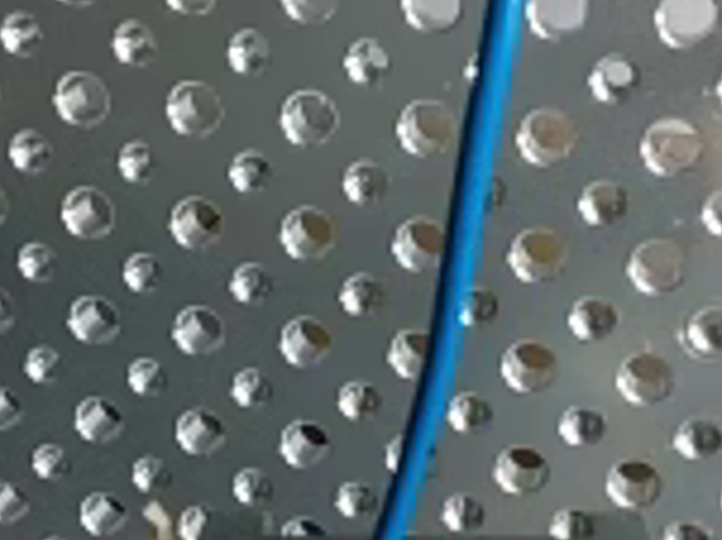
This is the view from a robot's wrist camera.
Guess how far pixel (265, 418) is from the lens. Round it.
=> About 26 centimeters.
Distance between pixel (662, 255) and pixel (16, 121) please
Round it.
=> roughly 11 centimeters
Looking at this photo, what's the depth of pixel (241, 160)? Round it.
=> That's 25 centimeters.
Give me the range from the camera to pixel (662, 255). Round it.
=> Roughly 24 centimeters from the viewpoint.
I want to know how far pixel (657, 164) is from pixel (494, 489). Round it.
=> About 7 centimeters, straight-line.
camera to pixel (657, 164) distance pls
Round it.
=> Looks like 23 centimeters.
Find the distance between pixel (494, 489) and the camera. Round it.
=> The camera is 26 centimeters from pixel (494, 489).
What's the depth of pixel (279, 50) in this frame? Round it.
=> It's roughly 24 centimeters from the lens.
